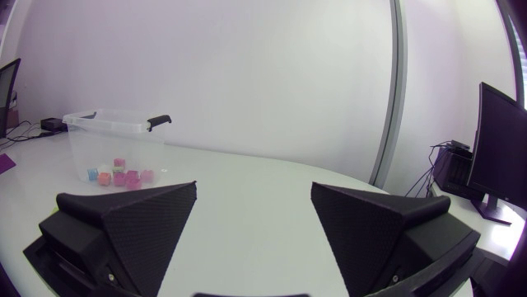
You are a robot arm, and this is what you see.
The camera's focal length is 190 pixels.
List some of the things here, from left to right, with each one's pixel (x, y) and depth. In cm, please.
1. small colored cube: [104, 178], 34.1 cm
2. clear plastic bin: [114, 150], 32.1 cm
3. small colored cube: [117, 162], 32.9 cm
4. small colored cube: [119, 179], 34.2 cm
5. small colored cube: [131, 174], 34.1 cm
6. small colored cube: [132, 184], 35.5 cm
7. small colored cube: [146, 176], 38.3 cm

